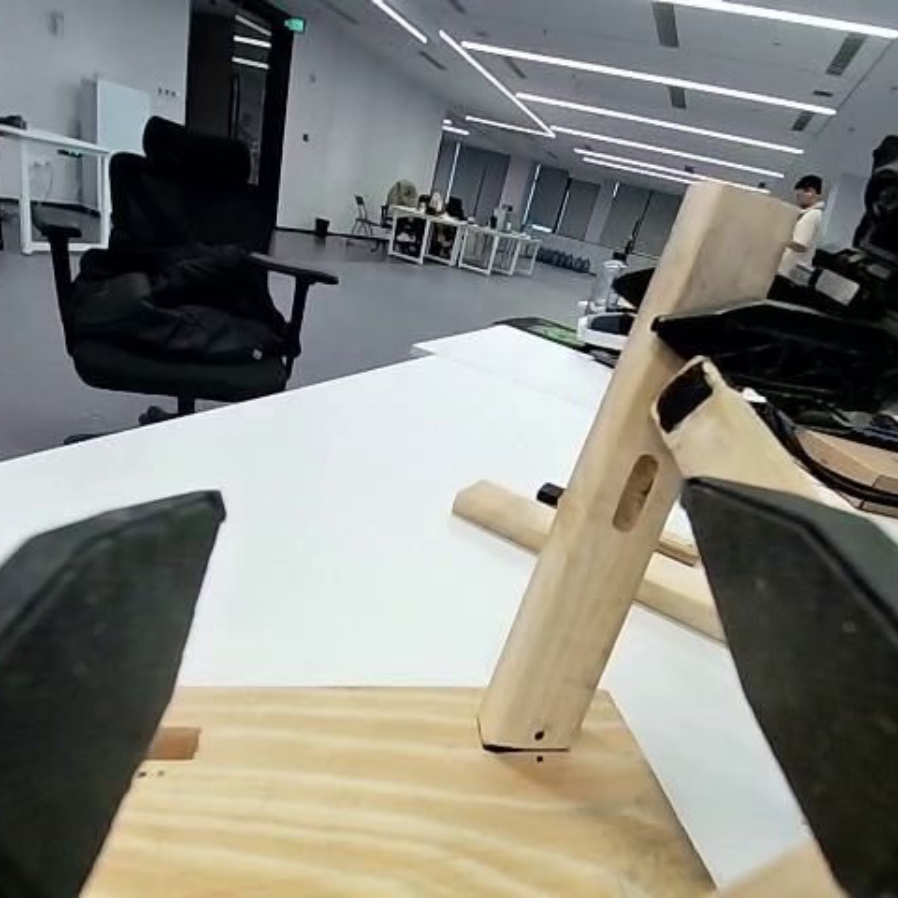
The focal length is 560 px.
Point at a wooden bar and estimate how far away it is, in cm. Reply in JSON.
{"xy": [732, 232], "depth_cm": 19.8}
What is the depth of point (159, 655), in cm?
7.7
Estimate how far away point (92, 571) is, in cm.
6.4
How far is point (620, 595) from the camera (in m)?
0.241
